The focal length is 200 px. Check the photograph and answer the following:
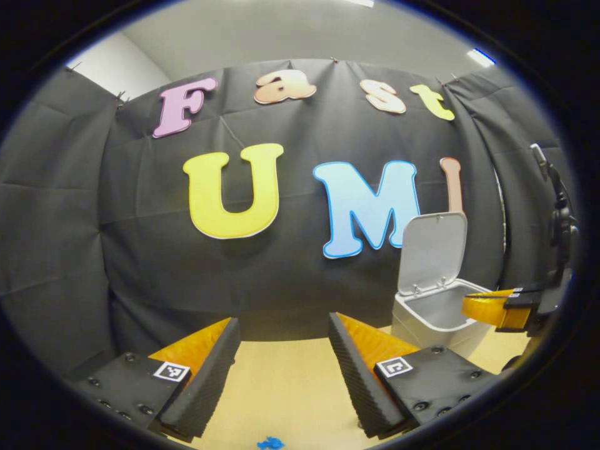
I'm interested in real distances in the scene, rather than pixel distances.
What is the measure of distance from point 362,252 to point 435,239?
0.854 ft

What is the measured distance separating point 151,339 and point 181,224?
622 millimetres

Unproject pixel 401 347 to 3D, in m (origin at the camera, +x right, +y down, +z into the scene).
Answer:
(0.058, 0.075, 0.080)

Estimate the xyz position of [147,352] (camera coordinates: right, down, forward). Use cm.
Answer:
(-68.7, 67.2, 52.2)

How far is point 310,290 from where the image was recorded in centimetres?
60.2

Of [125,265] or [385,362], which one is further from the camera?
[125,265]

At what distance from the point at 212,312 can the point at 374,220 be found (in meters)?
0.645

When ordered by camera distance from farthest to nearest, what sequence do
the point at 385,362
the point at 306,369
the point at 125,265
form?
the point at 125,265 > the point at 306,369 > the point at 385,362

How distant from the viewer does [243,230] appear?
589mm

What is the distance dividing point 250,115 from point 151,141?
447mm

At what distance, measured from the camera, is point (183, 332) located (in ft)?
1.872

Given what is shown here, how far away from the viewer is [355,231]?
1.993ft

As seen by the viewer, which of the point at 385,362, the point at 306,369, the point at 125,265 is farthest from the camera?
the point at 125,265

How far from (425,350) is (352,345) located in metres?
0.042

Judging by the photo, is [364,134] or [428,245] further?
[364,134]

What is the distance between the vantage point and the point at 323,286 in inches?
23.71

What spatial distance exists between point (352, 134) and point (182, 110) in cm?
71.9

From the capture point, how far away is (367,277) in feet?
1.986

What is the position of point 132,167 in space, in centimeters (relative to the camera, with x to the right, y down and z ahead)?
(-69.8, -29.0, 58.8)

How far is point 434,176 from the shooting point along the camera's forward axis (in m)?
0.639

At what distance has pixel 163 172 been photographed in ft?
1.949

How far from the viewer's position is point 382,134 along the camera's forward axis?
0.642 metres
